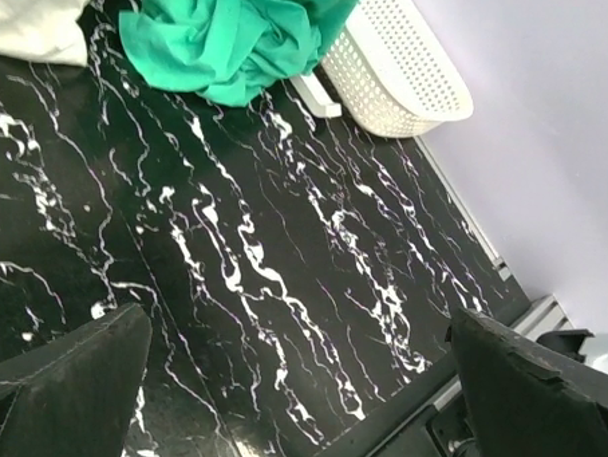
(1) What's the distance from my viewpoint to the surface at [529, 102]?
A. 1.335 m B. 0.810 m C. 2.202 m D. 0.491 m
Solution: B.
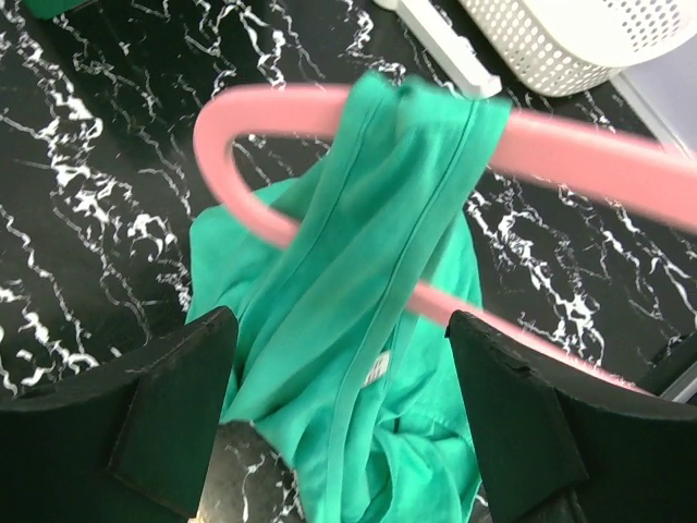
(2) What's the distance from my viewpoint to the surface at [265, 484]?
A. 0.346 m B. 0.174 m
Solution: A.
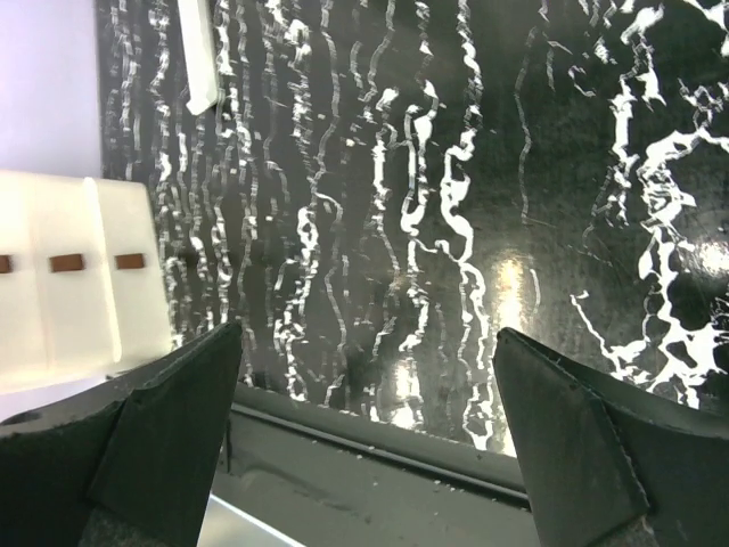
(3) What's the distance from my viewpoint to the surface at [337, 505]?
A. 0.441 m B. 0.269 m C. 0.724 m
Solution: A.
